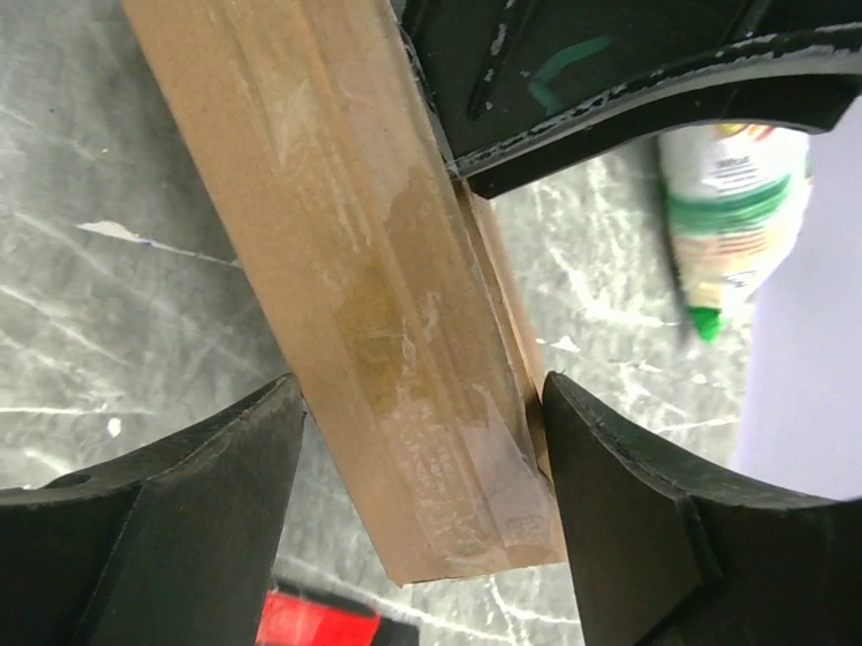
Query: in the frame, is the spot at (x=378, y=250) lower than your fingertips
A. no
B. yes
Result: A
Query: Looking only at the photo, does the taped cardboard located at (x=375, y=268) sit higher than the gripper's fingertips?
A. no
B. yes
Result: B
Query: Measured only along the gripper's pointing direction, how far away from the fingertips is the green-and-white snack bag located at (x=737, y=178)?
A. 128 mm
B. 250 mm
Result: B
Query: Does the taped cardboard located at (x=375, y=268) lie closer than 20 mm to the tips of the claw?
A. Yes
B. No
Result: B
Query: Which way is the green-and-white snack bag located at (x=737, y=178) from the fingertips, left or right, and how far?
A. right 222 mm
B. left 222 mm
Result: A
